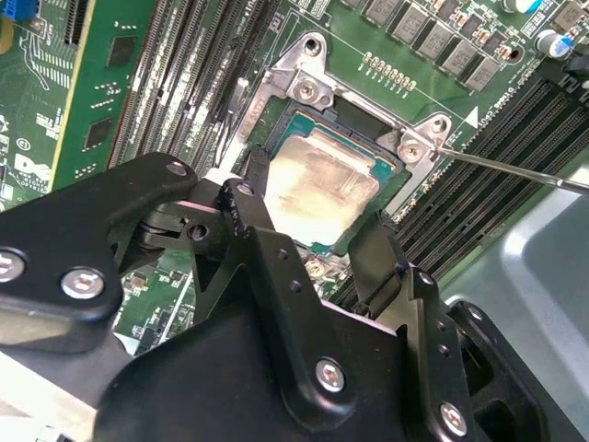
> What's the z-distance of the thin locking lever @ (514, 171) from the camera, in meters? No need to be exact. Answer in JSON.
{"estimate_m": 0.15}
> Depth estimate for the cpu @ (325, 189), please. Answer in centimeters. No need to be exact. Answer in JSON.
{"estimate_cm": 15}
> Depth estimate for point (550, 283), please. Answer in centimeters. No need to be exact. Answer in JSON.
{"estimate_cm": 14}
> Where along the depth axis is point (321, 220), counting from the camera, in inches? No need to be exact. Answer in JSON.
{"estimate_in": 6}
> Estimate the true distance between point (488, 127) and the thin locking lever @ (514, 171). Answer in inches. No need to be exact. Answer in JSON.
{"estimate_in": 1}
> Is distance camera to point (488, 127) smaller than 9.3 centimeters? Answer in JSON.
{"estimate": false}
